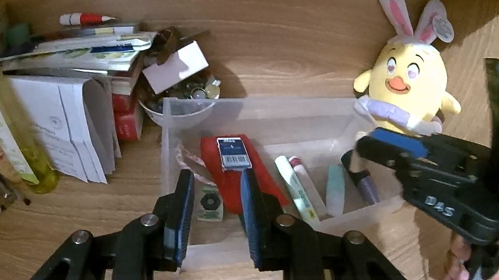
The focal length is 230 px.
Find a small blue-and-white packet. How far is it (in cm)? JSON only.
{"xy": [234, 152], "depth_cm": 23.1}
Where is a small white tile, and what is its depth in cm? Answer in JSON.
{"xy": [210, 206], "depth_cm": 21.6}
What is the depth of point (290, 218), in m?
0.077
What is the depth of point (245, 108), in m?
0.263
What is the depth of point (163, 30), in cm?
27.4
